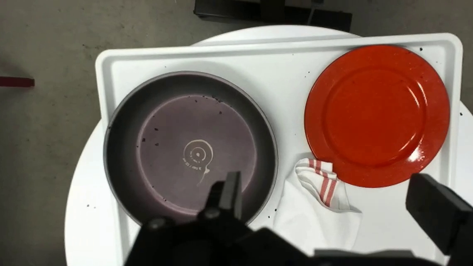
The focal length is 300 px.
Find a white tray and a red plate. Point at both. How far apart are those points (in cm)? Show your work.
White tray: at (286, 46), depth ≈ 54.5 cm
Red plate: at (377, 116), depth ≈ 56.8 cm
Difference across the image ≈ 21.2 cm
Depth difference = 56.8 - 54.5 = 2.3 cm
Distance = √(difference across the image² + depth difference²) = √(21.2² + 2.3²) = 21.3 cm
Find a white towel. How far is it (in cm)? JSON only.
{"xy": [319, 226], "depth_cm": 60.8}
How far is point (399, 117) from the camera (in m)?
0.566
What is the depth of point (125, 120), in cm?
55.0
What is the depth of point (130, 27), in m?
1.291
